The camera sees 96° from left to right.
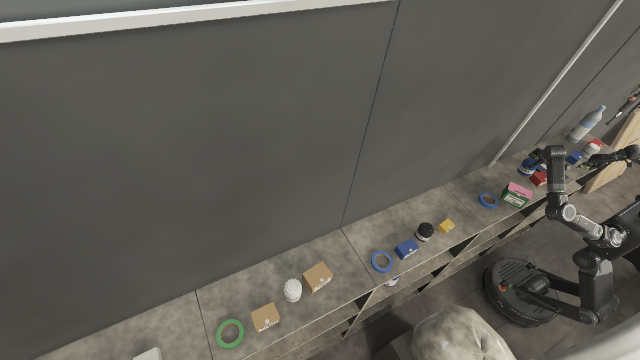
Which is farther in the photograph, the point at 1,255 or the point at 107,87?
the point at 1,255

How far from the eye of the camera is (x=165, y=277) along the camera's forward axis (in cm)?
107.8

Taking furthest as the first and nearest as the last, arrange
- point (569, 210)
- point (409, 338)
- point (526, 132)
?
point (526, 132)
point (409, 338)
point (569, 210)

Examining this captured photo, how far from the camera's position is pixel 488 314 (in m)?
2.370

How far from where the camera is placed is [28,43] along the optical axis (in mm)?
444

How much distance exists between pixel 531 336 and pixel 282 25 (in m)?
2.887

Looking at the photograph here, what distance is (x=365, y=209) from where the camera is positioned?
1.497m

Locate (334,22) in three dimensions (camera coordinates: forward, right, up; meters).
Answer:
(0.660, 0.033, 0.360)

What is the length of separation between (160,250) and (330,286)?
71.8cm

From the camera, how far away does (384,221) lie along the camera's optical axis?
1.556 m

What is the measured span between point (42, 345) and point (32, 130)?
949 millimetres

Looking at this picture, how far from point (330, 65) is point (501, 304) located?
2.382m

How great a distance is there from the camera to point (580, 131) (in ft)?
6.744

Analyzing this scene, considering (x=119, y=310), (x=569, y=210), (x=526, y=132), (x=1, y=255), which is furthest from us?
(x=526, y=132)

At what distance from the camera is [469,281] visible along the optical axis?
8.334ft

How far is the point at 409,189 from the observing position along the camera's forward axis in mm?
1583

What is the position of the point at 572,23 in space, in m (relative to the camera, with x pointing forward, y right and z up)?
(1.147, 1.001, 0.621)

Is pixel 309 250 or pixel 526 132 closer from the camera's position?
pixel 309 250

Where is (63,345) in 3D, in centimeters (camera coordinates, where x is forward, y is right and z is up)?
(108.3, -96.1, -62.0)

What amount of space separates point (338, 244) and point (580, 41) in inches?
56.30

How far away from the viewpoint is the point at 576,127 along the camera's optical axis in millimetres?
2073

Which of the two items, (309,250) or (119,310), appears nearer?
(119,310)

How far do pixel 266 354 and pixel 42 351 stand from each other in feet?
2.853
